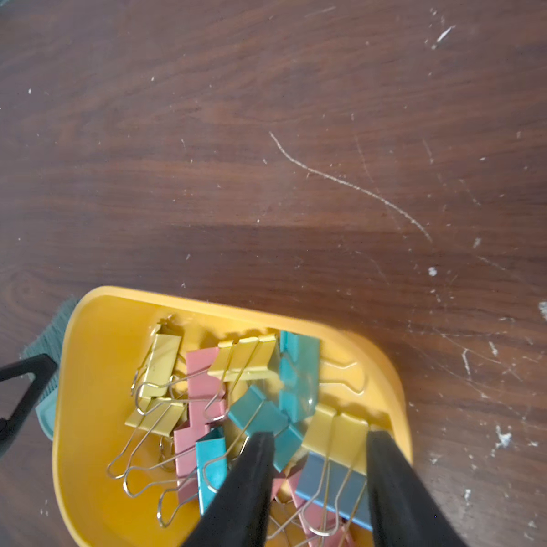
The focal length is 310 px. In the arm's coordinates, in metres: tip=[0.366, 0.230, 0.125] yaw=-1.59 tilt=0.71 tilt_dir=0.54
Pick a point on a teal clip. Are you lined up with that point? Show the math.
Teal clip: at (299, 348)
Going straight down, the gripper lands at: (375, 383)
Error right in the picture ≈ -0.046 m
Error up in the picture ≈ 0.019 m
Picture right, in the arm's axes = (cos(yaw), sin(yaw)) = (cos(-1.59), sin(-1.59)) = (-0.019, -1.000)
Picture up, in the arm's axes = (-sin(yaw), cos(yaw)) = (1.000, -0.019)
Move = error right · picture right + error up · picture up = -0.046 · (-0.019, -1.000) + 0.019 · (1.000, -0.019) = (0.020, 0.046) m
Goal = tip + move = (0.366, 0.230) + (0.020, 0.046) = (0.386, 0.276) m
Distance to move = √(0.020² + 0.046²) = 0.050 m
Lined up (within 0.02 m)? 0.050 ≥ 0.02, so no
